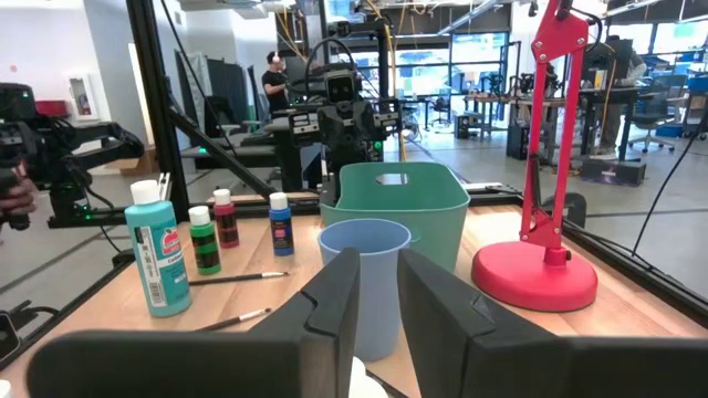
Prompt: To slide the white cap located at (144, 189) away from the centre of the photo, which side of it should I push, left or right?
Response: right

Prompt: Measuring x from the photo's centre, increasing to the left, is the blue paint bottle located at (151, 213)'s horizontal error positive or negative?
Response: positive

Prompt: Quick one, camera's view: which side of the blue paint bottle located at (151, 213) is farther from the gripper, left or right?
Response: left

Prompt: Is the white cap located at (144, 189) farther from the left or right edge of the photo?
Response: right

